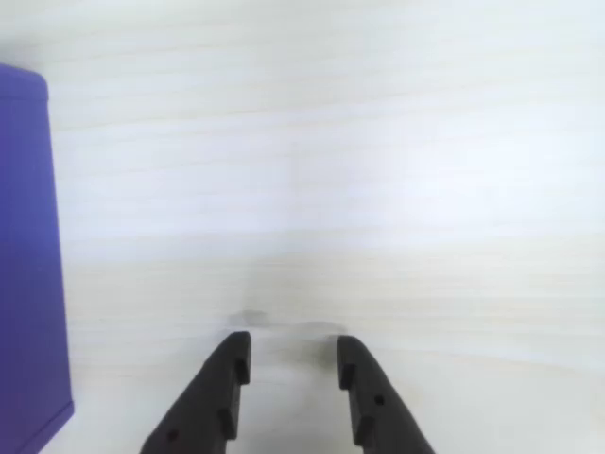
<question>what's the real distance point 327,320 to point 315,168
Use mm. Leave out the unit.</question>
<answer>62</answer>
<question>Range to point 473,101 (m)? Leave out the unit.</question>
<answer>0.125</answer>
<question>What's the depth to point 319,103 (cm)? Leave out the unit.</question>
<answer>13.2</answer>
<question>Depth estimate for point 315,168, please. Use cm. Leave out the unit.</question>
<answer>13.3</answer>
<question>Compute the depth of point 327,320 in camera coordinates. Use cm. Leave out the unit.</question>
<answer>13.4</answer>
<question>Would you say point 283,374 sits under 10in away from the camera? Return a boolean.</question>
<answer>true</answer>
